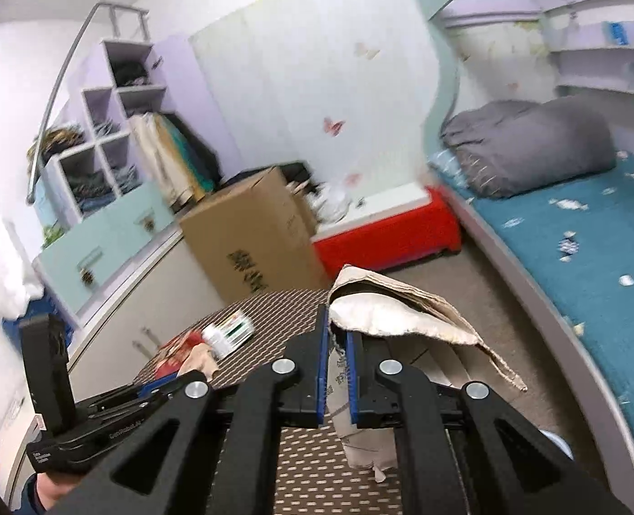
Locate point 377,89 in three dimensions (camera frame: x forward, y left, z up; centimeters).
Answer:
(138.7, -34.3, 97.3)

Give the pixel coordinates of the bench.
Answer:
(326, 498)

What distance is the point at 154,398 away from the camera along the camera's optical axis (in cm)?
16.1

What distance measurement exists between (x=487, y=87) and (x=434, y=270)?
121.2 centimetres

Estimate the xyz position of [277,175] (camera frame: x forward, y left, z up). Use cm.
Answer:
(128.4, 19.0, 39.0)

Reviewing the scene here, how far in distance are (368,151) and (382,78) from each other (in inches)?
18.31

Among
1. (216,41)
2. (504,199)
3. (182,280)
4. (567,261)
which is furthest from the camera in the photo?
(216,41)

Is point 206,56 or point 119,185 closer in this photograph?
point 119,185

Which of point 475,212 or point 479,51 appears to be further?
point 479,51

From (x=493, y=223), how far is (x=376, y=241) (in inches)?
26.78

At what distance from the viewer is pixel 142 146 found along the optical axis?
3.640ft

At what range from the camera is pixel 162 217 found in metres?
1.184

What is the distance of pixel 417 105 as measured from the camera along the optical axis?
1.398 meters

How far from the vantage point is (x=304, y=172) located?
156.6 centimetres

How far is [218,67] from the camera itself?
54.23 inches

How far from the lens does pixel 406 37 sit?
118.5cm

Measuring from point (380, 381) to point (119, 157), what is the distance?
1.541 meters

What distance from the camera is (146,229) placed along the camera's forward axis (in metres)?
1.079
